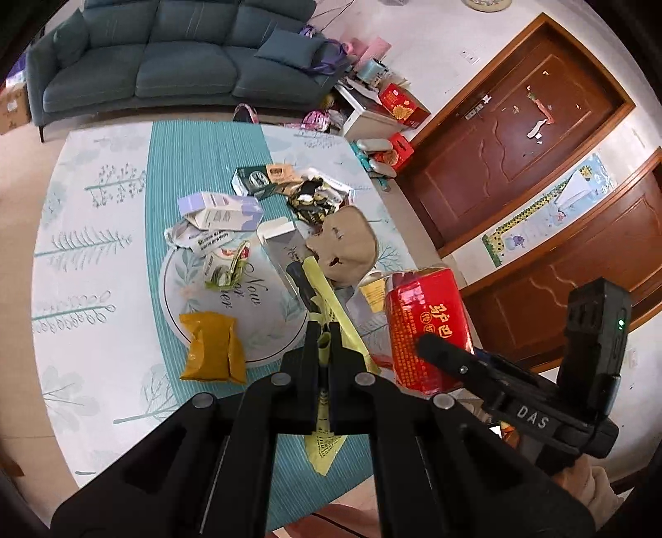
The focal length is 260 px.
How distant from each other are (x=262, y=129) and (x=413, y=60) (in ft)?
6.511

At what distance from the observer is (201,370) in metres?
0.215

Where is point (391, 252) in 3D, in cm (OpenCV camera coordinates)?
(12.8, -1.6, 48.0)

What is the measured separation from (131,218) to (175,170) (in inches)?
4.19

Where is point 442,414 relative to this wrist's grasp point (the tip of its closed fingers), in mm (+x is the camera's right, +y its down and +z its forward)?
(36, 12, -69)

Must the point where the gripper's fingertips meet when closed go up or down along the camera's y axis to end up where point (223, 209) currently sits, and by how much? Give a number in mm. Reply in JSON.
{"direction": "up", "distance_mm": 96}

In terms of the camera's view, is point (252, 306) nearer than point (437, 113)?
Yes

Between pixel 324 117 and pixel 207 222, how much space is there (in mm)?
1524

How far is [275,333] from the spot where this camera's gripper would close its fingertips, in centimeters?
18.3

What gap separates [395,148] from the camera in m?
1.825

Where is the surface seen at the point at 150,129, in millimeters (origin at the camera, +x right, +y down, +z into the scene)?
(-308, -232, 328)

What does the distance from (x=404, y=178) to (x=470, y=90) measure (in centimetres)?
102.7

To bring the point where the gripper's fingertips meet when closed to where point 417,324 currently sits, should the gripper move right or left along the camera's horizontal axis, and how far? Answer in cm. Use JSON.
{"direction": "right", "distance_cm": 6.6}

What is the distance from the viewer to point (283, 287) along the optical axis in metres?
0.331

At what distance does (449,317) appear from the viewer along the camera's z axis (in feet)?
0.519

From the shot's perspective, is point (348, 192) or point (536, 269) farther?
point (536, 269)

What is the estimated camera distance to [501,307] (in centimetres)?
165.8

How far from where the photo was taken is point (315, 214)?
1.245 feet

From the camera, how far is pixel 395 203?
1871 mm

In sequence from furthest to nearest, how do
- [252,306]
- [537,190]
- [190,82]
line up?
[537,190] → [190,82] → [252,306]

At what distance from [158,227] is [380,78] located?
2151 mm

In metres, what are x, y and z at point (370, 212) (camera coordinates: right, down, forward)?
(0.091, -0.096, 0.503)

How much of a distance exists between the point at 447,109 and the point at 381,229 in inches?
67.15

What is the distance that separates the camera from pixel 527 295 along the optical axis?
147.5 centimetres

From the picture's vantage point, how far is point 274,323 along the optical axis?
301 mm

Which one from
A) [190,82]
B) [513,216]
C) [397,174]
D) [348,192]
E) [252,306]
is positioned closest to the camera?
[252,306]
